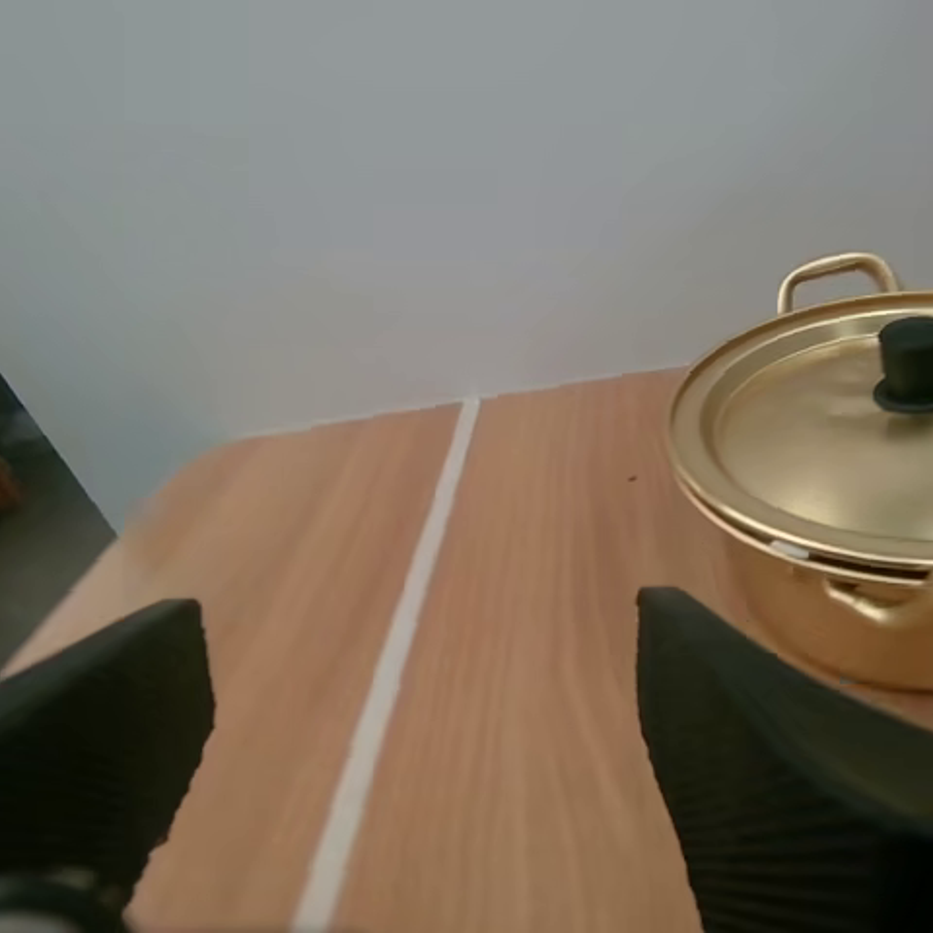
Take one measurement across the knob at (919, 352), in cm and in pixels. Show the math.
Actual span ~ 3.3 cm
Edge pixels: (919, 315), (919, 414)
Span in pixels = 414 - 315 = 99 px
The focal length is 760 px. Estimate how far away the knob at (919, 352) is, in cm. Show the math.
Distance = focal length * actual span / span in pixels = 760 * 3.3 / 99 = 25.3 cm
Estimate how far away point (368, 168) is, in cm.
43.5
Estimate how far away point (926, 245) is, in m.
0.424
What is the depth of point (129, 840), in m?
0.094
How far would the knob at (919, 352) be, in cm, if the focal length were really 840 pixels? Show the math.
Distance = focal length * actual span / span in pixels = 840 * 3.3 / 99 = 28.0 cm
